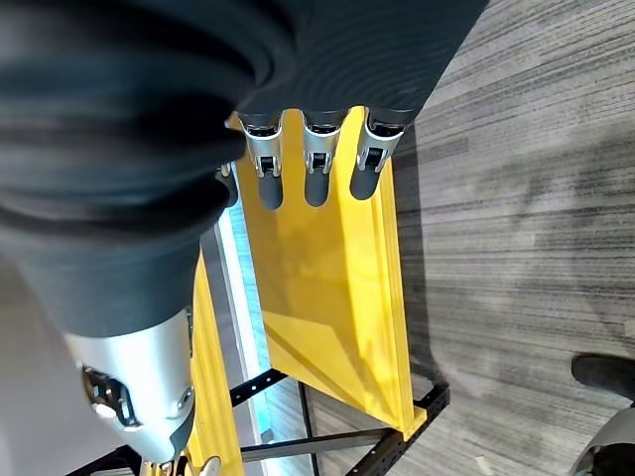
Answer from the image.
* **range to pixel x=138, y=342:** 2.6 inches
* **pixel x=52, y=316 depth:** 2.5 inches
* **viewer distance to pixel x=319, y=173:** 6.9 inches
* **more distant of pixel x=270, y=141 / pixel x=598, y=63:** pixel x=598, y=63
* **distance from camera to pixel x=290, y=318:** 29.3 inches
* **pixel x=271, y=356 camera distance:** 33.9 inches
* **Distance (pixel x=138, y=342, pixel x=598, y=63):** 25.0 inches
